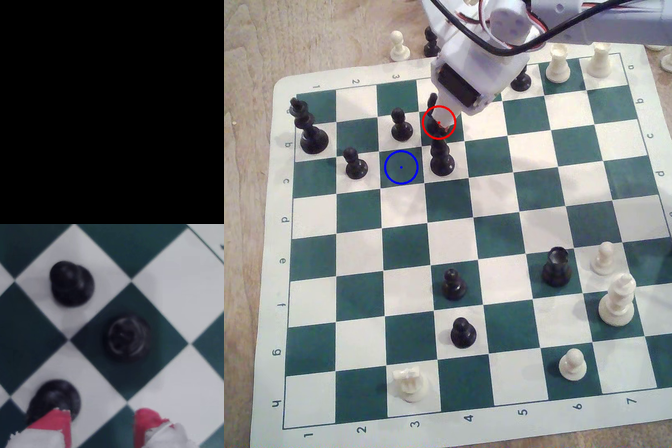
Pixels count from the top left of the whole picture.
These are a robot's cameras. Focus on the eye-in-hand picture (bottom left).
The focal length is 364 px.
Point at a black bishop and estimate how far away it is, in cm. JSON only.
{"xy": [126, 338], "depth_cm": 13.5}
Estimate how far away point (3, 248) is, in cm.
15.9
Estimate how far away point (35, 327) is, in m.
0.16
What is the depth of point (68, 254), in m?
0.16
